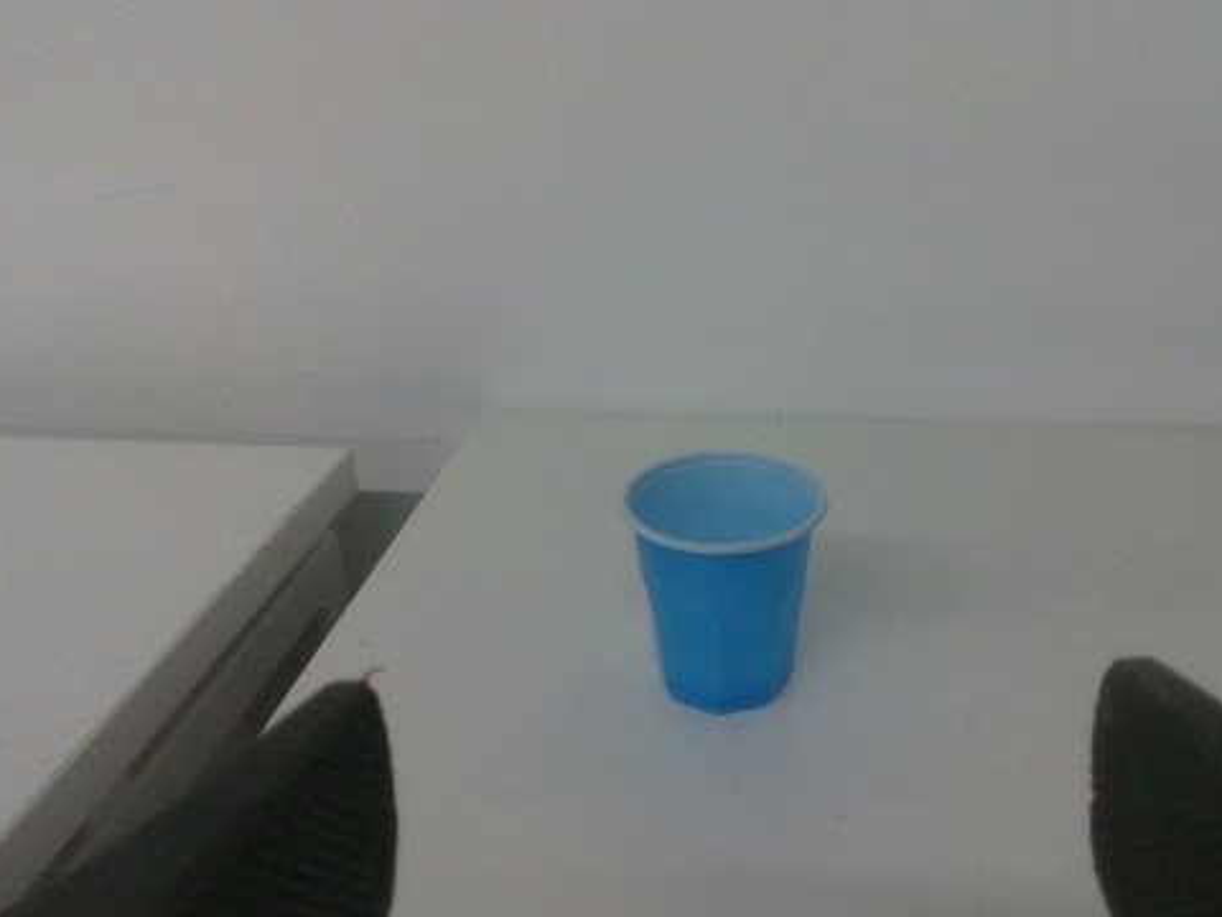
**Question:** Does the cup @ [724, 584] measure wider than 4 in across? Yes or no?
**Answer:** No

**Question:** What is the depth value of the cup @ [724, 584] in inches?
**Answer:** 14.6

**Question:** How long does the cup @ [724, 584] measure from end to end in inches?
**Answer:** 3.6

